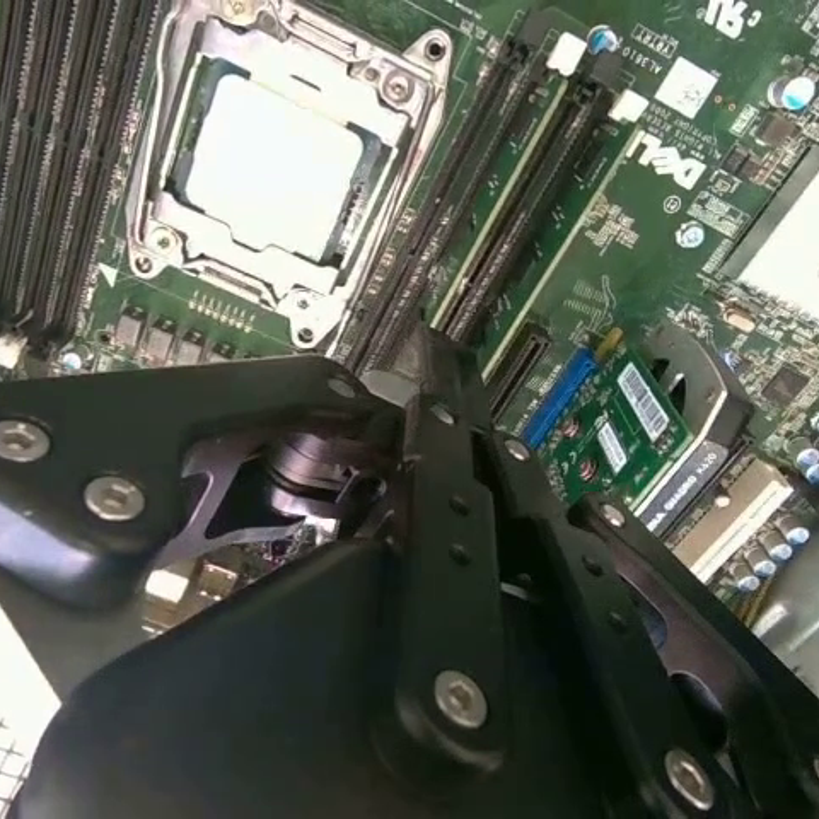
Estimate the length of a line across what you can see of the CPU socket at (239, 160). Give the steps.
Real span ≈ 7.9 cm
Edges: (140, 138), (407, 197)
Apparent span = √((407 - 140)² + (197 - 138)²) = 273 px
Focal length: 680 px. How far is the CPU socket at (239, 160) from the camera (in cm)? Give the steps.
Depth = focal length × real span / apparent span = 680 × 7.9 / 273 = 19.7 cm
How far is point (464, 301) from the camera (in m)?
0.21
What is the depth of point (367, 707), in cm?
6.8
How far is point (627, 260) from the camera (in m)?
0.21
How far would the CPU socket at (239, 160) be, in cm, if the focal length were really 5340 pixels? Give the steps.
Depth = focal length × real span / apparent span = 5340 × 7.9 / 273 = 154.5 cm
